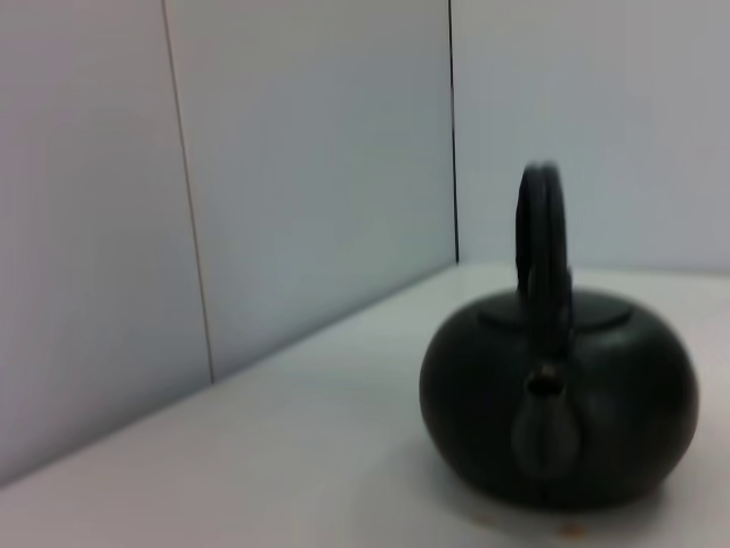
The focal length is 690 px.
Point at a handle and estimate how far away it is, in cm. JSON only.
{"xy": [543, 273], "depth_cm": 30.6}
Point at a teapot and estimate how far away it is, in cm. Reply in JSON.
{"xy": [559, 388], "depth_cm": 25.9}
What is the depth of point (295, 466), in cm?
40.0
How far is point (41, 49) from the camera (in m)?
0.407
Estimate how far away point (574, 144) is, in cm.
75.2
